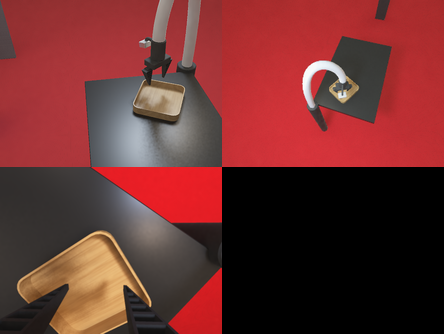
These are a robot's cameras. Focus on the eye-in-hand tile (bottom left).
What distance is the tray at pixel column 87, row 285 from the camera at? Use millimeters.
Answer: 211 mm.
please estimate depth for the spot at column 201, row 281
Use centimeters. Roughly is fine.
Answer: 21 cm.
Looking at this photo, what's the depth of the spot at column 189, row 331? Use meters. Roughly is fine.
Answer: 1.38 m.
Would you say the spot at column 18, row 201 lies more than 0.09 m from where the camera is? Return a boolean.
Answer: True
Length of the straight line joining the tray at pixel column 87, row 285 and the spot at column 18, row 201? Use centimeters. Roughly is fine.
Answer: 19 cm.
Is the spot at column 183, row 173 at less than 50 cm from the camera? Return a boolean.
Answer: False
